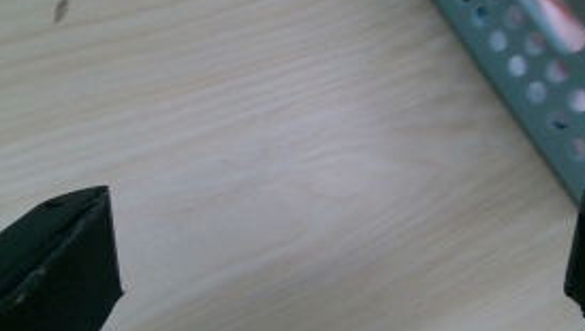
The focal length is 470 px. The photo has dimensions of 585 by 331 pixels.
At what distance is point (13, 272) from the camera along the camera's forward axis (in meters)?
0.063

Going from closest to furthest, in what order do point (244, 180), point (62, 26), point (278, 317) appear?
point (278, 317)
point (244, 180)
point (62, 26)

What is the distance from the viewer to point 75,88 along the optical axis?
216 millimetres

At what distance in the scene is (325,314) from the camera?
0.595 ft

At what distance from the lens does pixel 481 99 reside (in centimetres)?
22.9

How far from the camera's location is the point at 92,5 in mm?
237

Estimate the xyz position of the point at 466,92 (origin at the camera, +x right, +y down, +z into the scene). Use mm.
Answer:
(86, -36, 230)

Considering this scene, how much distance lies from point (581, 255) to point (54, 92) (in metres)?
0.214

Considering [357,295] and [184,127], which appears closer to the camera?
[357,295]

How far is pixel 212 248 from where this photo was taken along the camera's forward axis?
0.189m

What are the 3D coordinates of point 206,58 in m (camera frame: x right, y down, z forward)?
(-0.042, -0.052, 0.227)

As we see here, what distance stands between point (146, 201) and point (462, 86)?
0.160 m

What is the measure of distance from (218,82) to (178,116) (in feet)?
0.085

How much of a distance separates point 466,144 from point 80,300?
18.6 cm

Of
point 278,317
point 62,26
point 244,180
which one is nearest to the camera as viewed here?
point 278,317

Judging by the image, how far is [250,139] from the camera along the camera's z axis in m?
0.211

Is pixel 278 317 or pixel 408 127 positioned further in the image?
pixel 408 127

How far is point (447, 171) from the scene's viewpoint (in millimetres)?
211

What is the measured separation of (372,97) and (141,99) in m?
0.109

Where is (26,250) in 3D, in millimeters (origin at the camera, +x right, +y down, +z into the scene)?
(-39, 12, 67)

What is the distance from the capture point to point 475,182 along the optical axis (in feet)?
0.689

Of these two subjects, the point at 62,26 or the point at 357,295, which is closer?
the point at 357,295

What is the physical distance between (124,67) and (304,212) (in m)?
0.110
